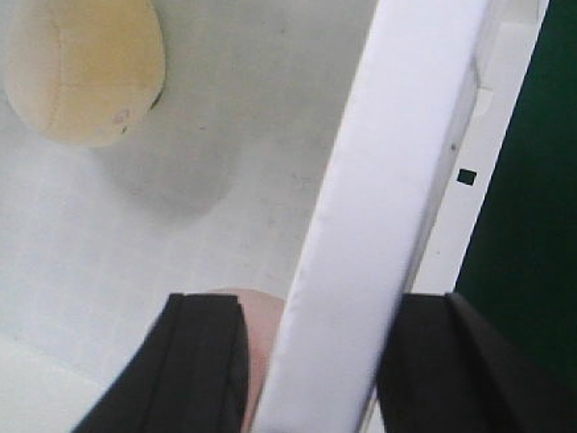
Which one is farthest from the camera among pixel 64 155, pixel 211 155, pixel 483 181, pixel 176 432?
pixel 64 155

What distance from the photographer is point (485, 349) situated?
0.091 metres

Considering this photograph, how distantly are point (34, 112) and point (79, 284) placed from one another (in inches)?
4.65

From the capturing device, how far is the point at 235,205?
0.336 m

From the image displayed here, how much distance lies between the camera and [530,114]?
0.978 ft

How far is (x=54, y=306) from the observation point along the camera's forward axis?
373 mm

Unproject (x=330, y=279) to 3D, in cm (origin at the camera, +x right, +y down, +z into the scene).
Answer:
(0.6, 0.8, 8.8)

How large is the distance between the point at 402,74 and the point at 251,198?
250 millimetres

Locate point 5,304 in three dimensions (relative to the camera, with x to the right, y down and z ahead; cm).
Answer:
(-16.0, 4.9, 38.3)

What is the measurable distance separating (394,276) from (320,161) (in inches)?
8.84

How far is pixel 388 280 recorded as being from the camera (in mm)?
89

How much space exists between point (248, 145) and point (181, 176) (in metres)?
0.041

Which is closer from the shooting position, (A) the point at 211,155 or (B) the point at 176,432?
(B) the point at 176,432

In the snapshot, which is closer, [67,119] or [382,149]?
[382,149]

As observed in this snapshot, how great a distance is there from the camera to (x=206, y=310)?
102mm

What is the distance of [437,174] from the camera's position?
86 millimetres

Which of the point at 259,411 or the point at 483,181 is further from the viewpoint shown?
the point at 483,181

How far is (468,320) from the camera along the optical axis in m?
0.100

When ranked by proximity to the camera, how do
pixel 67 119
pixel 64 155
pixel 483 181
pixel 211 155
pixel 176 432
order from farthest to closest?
pixel 64 155 > pixel 211 155 > pixel 67 119 > pixel 483 181 > pixel 176 432

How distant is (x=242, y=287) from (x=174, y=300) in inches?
8.89

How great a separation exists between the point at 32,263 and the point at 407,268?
13.03 inches

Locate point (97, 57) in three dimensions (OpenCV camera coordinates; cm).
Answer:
(-8.2, -6.8, 28.0)

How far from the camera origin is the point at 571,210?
0.295m
